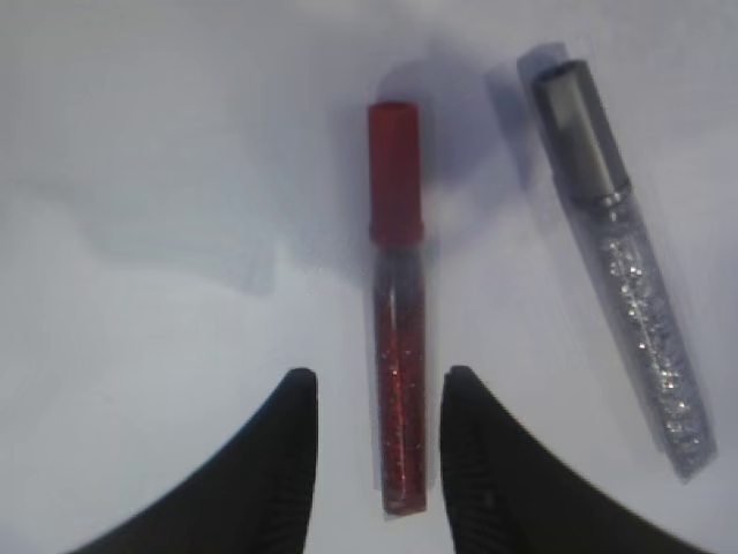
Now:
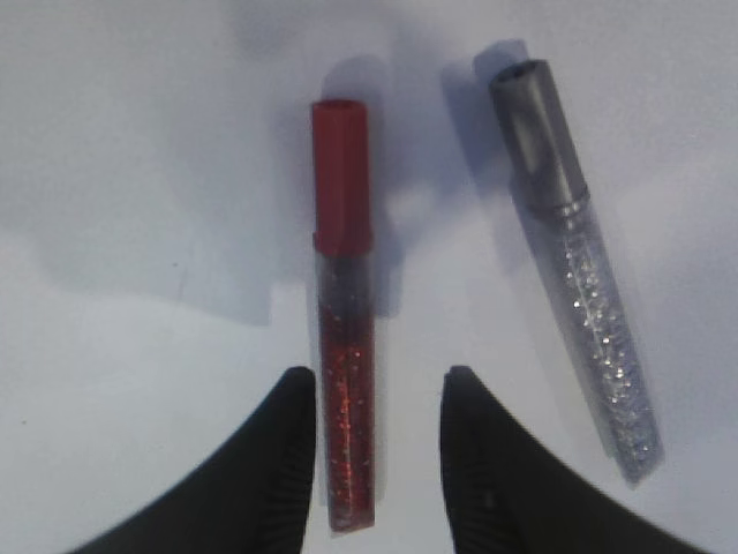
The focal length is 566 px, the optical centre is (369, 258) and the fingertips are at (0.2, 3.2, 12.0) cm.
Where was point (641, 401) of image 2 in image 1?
[690, 392]
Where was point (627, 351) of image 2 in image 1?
[675, 341]
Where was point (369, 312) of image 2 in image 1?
[421, 299]
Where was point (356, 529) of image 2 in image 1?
[409, 513]
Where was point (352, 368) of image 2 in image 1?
[404, 352]
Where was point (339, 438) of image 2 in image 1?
[393, 420]
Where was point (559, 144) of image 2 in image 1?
[600, 138]
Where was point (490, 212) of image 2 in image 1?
[535, 204]
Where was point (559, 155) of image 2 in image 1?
[600, 148]
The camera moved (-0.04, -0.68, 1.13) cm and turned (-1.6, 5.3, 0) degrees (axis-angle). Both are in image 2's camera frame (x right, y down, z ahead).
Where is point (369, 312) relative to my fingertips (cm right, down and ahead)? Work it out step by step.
Match in image 1: (421, 299)
Lens distortion: small
With the camera's turn undone = (421, 299) rotated by (1.6, -5.3, 0) degrees = (368, 283)
Disparity in y = 283 - 312 = -29 px
Pixels from centre = 283 - 258 = 25 px
Depth = (focal length * move down - pixels from centre * move ahead) / disparity = (566 * (-0.68) - 25 * 1.13) / (-29) = (-384.88 - 28.25) / (-29) = -413.13 / (-29) = 14.2 cm
Right of the camera = (x - centre x) * depth / focal length = (369 - 369) * 14.2 / 566 = 0.0 cm
Down from the camera = (y - centre y) * depth / focal length = (312 - 258) * 14.2 / 566 = 1.4 cm
Offset = (right, down, depth) - fingertips = (0.0, 1.4, 14.2) - (0.2, 3.2, 12.0) = (-0.2, -1.8, 2.2) cm
Would closing now pinch that exact spot? no
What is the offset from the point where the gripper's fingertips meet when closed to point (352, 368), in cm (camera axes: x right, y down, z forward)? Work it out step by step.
Match in image 1: (404, 352)
Lens distortion: small
With the camera's turn undone = (404, 352) rotated by (1.6, -5.3, 0) degrees = (352, 336)
Disparity in y = 336 - 368 = -32 px
Pixels from centre = 336 - 258 = 78 px
Depth = (focal length * move down - pixels from centre * move ahead) / disparity = (566 * (-0.68) - 78 * 1.13) / (-32) = (-384.88 - 88.14) / (-32) = -473.02 / (-32) = 14.8 cm
Right of the camera = (x - centre x) * depth / focal length = (352 - 369) * 14.8 / 566 = -0.4 cm
Down from the camera = (y - centre y) * depth / focal length = (368 - 258) * 14.8 / 566 = 2.9 cm
Offset = (right, down, depth) - fingertips = (-0.4, 2.9, 14.8) - (0.2, 3.2, 12.0) = (-0.6, -0.3, 2.8) cm
Would closing now pinch that exact spot? no
